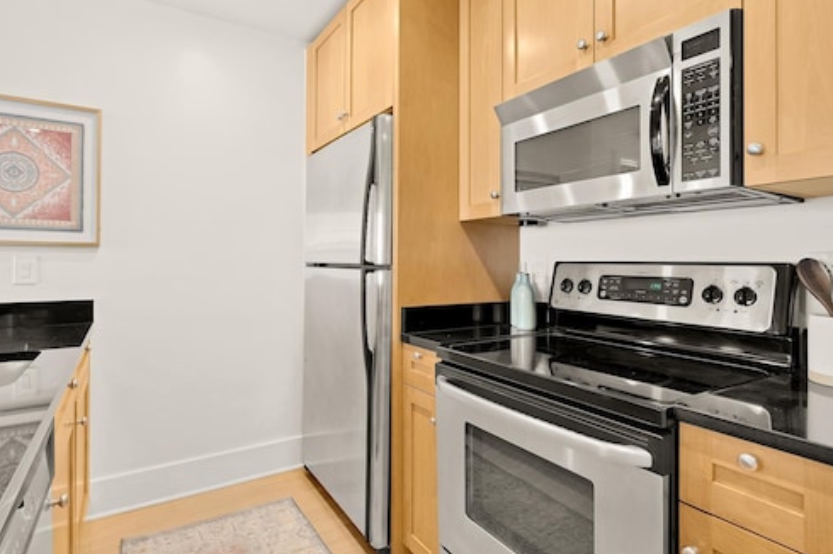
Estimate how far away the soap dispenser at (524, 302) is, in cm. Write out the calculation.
Edge pixels: (521, 271), (523, 333)
Real size ≈ 24.9 cm
Size in pixels = √((523 − 521)² + (333 − 271)²) = 62 px
Focal length ≈ 500 px
Depth = focal length × real size / size in pixels = 500 × 24.9 / 62 = 200.8 cm
